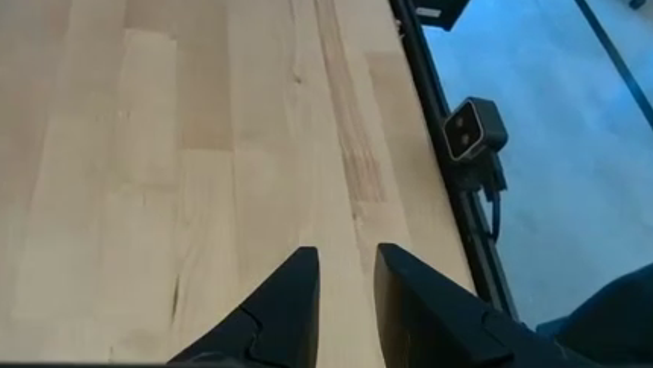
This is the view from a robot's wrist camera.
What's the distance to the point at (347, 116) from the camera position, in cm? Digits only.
47.0
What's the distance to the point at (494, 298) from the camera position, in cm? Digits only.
41.0
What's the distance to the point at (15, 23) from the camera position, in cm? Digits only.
40.1
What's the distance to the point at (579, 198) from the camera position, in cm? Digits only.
218.6
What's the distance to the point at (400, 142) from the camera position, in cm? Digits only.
47.4
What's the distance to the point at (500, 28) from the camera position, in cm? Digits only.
277.6
